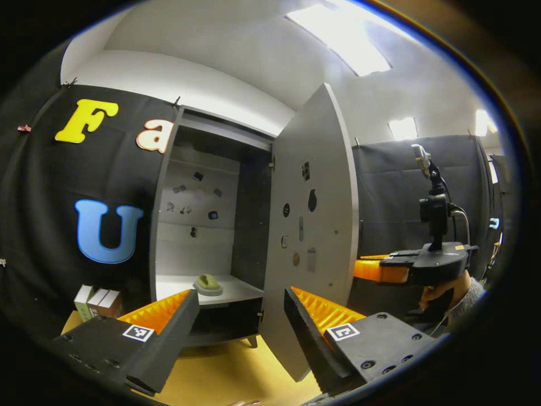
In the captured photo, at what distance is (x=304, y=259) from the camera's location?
1.294ft

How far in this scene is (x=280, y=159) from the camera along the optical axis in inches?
22.89

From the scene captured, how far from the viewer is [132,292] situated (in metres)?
0.564

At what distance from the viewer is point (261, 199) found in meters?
0.666

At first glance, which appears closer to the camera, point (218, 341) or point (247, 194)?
point (218, 341)

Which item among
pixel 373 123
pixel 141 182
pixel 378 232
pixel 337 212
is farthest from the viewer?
pixel 373 123

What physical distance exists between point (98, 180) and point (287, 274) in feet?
2.857

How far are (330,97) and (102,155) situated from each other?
3.071ft

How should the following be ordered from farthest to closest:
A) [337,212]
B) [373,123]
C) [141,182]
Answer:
[373,123] > [141,182] > [337,212]

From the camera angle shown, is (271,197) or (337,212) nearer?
(337,212)

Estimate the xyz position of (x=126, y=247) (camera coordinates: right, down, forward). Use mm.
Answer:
(-643, 236, 603)

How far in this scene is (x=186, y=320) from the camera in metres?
0.100

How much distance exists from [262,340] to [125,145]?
1.219 metres

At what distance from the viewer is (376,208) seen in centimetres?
114.5

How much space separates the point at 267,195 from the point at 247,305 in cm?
48.2

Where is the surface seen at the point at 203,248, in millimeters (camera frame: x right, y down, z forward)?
(-278, 219, 696)

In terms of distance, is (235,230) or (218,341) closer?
(218,341)

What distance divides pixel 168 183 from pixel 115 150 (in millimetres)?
370

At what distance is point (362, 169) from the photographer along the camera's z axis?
1229mm

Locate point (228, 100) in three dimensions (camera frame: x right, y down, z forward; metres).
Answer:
(-0.310, -0.977, 1.256)

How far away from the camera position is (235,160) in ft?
2.777

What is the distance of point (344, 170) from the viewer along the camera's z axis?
0.326 metres

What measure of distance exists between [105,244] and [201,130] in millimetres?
689
